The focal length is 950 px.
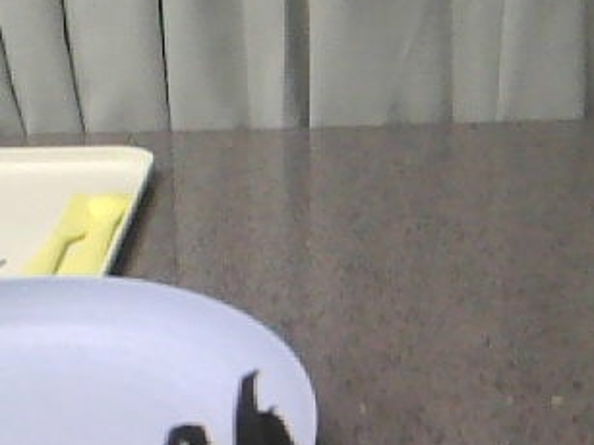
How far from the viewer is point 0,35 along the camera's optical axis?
747 mm

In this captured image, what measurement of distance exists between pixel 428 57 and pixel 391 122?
57 mm

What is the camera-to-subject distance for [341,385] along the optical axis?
1.250 ft

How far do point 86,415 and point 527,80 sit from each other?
1.650 ft

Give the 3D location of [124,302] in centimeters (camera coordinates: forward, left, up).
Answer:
(39.3, 7.2, -3.4)

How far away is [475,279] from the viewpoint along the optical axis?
1.566 feet

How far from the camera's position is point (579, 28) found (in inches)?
28.87

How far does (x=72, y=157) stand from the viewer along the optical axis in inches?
26.32

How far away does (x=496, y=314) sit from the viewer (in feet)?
1.450

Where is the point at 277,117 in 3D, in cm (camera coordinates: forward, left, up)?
(77.8, 1.6, 8.6)

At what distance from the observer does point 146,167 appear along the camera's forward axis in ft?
2.055

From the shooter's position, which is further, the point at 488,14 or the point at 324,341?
the point at 488,14

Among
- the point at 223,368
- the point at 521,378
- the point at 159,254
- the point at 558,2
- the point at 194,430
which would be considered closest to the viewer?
the point at 194,430

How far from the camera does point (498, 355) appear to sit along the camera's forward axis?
404 mm

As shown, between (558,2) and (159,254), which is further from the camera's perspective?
(558,2)

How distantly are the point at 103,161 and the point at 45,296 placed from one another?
278 mm

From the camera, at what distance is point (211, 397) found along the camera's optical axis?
0.352 meters

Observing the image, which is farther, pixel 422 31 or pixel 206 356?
pixel 422 31

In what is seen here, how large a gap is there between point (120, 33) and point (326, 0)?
0.530 feet

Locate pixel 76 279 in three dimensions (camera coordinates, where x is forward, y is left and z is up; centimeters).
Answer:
(39.9, 9.4, -2.4)

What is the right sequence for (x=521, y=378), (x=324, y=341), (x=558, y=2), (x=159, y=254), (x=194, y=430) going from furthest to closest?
(x=558, y=2)
(x=159, y=254)
(x=324, y=341)
(x=521, y=378)
(x=194, y=430)

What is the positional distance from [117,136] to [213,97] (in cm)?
8.4

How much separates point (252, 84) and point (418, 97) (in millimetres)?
133
